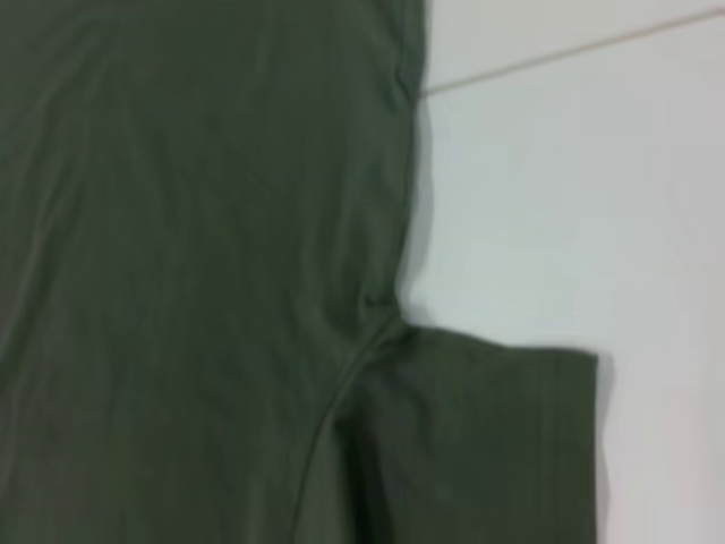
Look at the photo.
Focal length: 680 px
> Check: the spot at pixel column 585, row 358 nearer than 0.1 meters to camera?
A: Yes B: No
B
> the camera and the spot at pixel column 159, row 451 less than 0.2 meters apart?
A: No B: Yes
A
> what is distance of the spot at pixel column 53, row 408 to the camera
A: 0.38 meters B: 0.75 meters
A
> Quick one: the spot at pixel column 111, row 147 or the spot at pixel column 237, row 329, which is farther out from the camera?
A: the spot at pixel column 237, row 329 B: the spot at pixel column 111, row 147
B
> For the log: distance between the spot at pixel column 237, row 329 and the spot at pixel column 688, row 309?
A: 0.44 meters B: 0.21 meters C: 0.94 meters D: 2.00 meters
B
> Does the spot at pixel column 688, row 309 fall at a range of less than 0.16 meters from the camera?
A: Yes B: No
B
> Let me know the depth of the spot at pixel column 441, row 509.
A: 2.11 meters B: 0.54 meters C: 0.27 meters D: 1.06 meters
C
